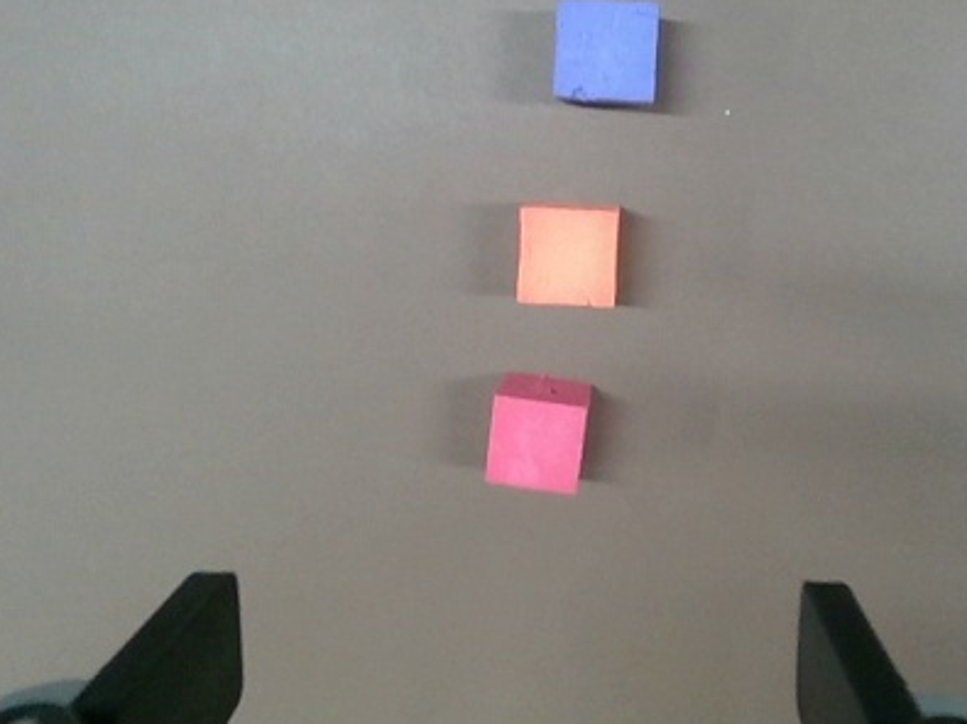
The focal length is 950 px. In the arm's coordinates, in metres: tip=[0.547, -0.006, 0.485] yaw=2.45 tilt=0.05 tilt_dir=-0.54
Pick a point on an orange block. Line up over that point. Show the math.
Orange block: at (564, 240)
Going straight down, the gripper lands at: (605, 298)
Offset right in the picture ~ -0.023 m
Offset up in the picture ~ 0.043 m
Picture right, in the arm's axes = (cos(yaw), sin(yaw)) = (cos(2.45), sin(2.45)) = (-0.770, 0.638)
Picture up, in the arm's axes = (-sin(yaw), cos(yaw)) = (-0.638, -0.770)
Move = offset right * picture right + offset up * picture up = -0.023 * (-0.770, 0.638) + 0.043 * (-0.638, -0.770) = (-0.010, -0.048) m
Goal = tip + move = (0.547, -0.006) + (-0.010, -0.048) = (0.537, -0.054) m
Distance to move = sqrt((-0.010)**2 + (-0.048)**2) = 0.049 m
Already lined up (within 0.02 m)? 0.049 >= 0.02, so no
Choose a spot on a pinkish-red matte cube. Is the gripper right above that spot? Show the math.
Pinkish-red matte cube: at (537, 412)
Going straight down, the gripper lands at: (605, 298)
Offset right in the picture ~ -0.043 m
Offset up in the picture ~ -0.066 m
Picture right, in the arm's axes = (cos(yaw), sin(yaw)) = (cos(2.45), sin(2.45)) = (-0.770, 0.638)
Picture up, in the arm's axes = (-sin(yaw), cos(yaw)) = (-0.638, -0.770)
Move = offset right * picture right + offset up * picture up = -0.043 * (-0.770, 0.638) + (-0.066) * (-0.638, -0.770) = (0.075, 0.023) m
Goal = tip + move = (0.547, -0.006) + (0.075, 0.023) = (0.622, 0.017) m
Distance to move = sqrt(0.075**2 + 0.023**2) = 0.078 m
Lined up (within 0.02 m)? 0.078 >= 0.02, so no
